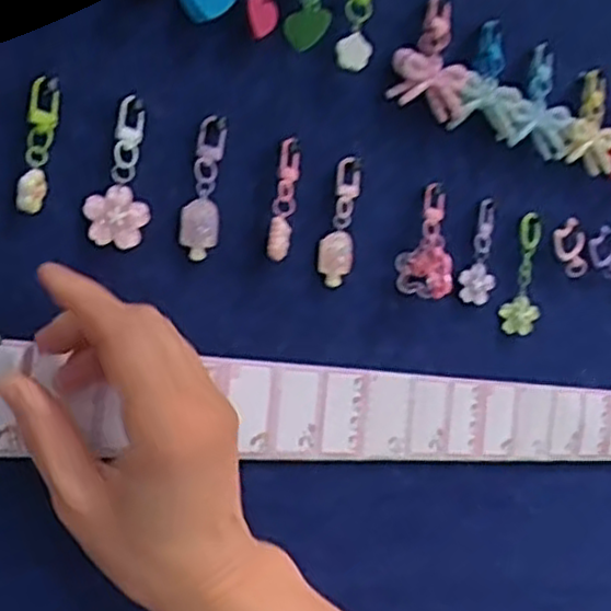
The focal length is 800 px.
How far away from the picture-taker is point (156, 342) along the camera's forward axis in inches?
12.40

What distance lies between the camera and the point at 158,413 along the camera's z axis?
0.301 metres

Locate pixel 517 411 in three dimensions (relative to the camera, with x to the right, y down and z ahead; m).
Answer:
(0.142, 0.071, 0.533)

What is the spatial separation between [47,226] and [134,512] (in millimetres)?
133

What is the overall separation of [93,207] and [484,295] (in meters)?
0.254

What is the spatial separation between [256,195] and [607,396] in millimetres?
319

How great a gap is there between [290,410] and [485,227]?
0.564 feet

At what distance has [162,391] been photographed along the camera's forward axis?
0.305 m

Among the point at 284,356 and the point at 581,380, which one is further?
the point at 581,380

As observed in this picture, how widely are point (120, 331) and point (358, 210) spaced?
182mm

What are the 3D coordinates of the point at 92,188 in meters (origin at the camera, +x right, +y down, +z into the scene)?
(-0.096, -0.053, 0.361)

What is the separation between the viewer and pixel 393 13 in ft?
1.530

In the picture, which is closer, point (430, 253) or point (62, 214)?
point (62, 214)

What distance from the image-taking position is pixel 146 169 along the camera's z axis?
374 mm

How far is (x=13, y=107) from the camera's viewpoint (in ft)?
1.094

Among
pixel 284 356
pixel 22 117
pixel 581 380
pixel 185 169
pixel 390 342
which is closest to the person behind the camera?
pixel 22 117

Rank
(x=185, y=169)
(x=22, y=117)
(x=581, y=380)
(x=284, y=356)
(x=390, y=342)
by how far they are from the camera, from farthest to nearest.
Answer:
1. (x=581, y=380)
2. (x=390, y=342)
3. (x=284, y=356)
4. (x=185, y=169)
5. (x=22, y=117)

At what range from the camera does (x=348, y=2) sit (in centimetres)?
42.4

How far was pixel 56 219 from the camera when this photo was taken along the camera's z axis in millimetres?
353

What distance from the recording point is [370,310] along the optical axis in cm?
46.3

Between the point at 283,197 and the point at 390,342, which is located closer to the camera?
the point at 283,197

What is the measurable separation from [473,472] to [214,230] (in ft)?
0.810

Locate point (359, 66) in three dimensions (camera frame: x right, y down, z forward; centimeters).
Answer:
(2.9, -12.6, 42.5)
